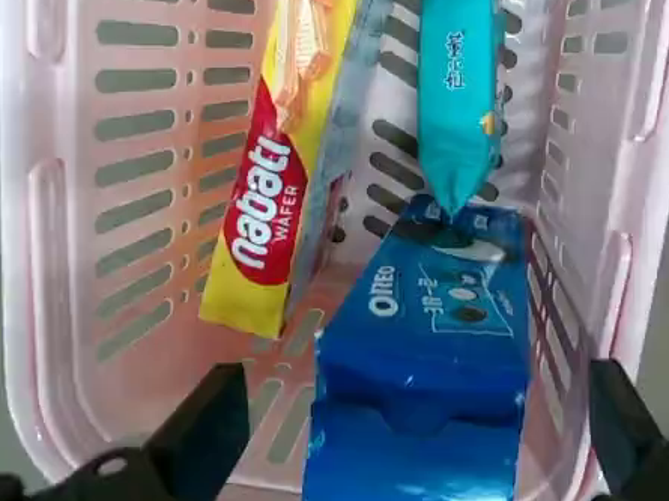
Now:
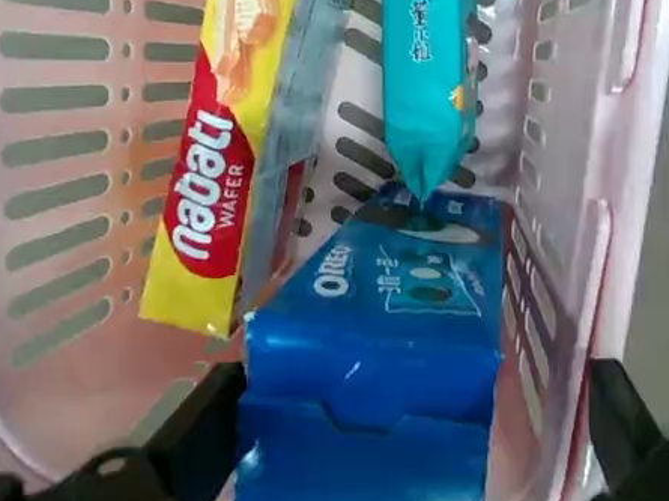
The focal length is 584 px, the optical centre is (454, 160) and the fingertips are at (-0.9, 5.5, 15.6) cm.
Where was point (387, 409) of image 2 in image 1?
[433, 415]
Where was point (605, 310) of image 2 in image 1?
[623, 328]
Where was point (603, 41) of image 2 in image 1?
[627, 93]
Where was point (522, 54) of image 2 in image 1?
[545, 80]
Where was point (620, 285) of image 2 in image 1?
[637, 306]
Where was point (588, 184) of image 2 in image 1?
[611, 217]
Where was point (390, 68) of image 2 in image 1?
[425, 93]
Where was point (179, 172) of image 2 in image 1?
[240, 190]
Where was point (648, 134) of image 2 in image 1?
[667, 182]
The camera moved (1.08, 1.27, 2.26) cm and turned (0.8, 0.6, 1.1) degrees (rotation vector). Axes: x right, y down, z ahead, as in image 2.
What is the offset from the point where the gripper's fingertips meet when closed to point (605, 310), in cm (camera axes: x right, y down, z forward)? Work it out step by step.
In image 1: (623, 328)
Lens distortion: small
With the camera's turn undone = (623, 328) rotated by (-0.8, -0.6, -1.1) degrees = (620, 333)
Shift in y = 333 - 310 = 23 px
Pixels from centre = 333 - 160 = 173 px
Depth = (focal length * move down - pixels from centre * move ahead) / shift = (584 * 1.27 - 173 * 2.26) / 23 = (741.68 - 390.98) / 23 = 350.7 / 23 = 15.2 cm
Right of the camera = (x - centre x) * depth / focal length = (605 - 454) * 15.2 / 584 = 3.9 cm
Down from the camera = (y - centre y) * depth / focal length = (310 - 160) * 15.2 / 584 = 3.9 cm
From the fingertips = (right, down, depth) - fingertips = (3.9, 3.9, 15.2) - (-0.9, 5.5, 15.6) = (4.8, -1.6, -0.4) cm
Between the fingers? maybe
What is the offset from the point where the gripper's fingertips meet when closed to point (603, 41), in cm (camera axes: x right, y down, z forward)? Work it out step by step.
In image 1: (627, 93)
Lens distortion: small
With the camera's turn undone = (627, 93) rotated by (-0.8, -0.6, -1.1) degrees = (619, 98)
Shift in y = 98 - 41 = 57 px
Pixels from centre = 98 - 160 = -62 px
Depth = (focal length * move down - pixels from centre * move ahead) / shift = (584 * 1.27 - (-62) * 2.26) / 57 = (741.68 - (-140.12)) / 57 = 881.8 / 57 = 15.5 cm
Right of the camera = (x - centre x) * depth / focal length = (603 - 454) * 15.5 / 584 = 4.0 cm
Down from the camera = (y - centre y) * depth / focal length = (41 - 160) * 15.5 / 584 = -3.2 cm
From the fingertips = (right, down, depth) - fingertips = (4.0, -3.2, 15.5) - (-0.9, 5.5, 15.6) = (4.9, -8.7, -0.1) cm
Between the fingers? no
